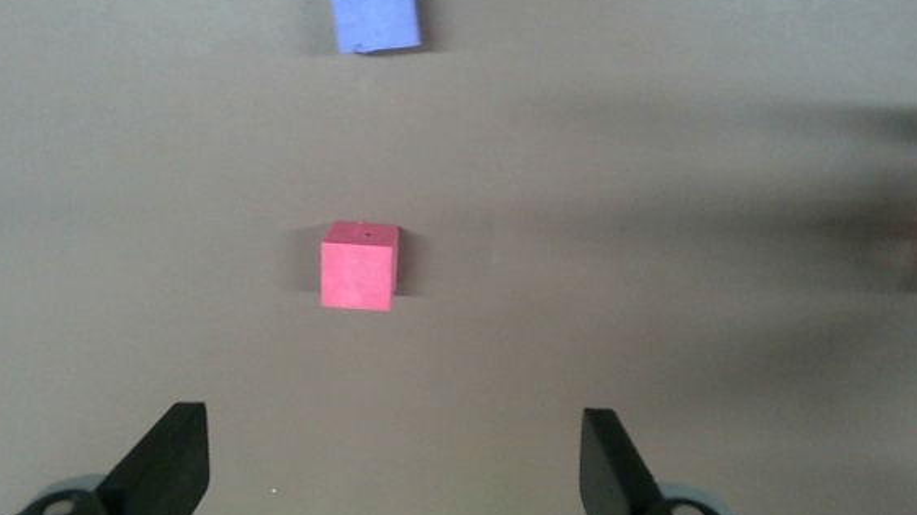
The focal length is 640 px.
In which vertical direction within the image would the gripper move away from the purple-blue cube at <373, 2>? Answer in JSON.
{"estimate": "down"}
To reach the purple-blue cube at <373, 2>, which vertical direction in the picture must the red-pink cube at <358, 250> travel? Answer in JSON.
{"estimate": "up"}
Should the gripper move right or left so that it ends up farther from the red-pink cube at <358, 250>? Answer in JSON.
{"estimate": "right"}
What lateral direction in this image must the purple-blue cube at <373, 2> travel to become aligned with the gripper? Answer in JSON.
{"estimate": "right"}
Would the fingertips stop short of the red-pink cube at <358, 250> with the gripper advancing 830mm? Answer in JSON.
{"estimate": false}
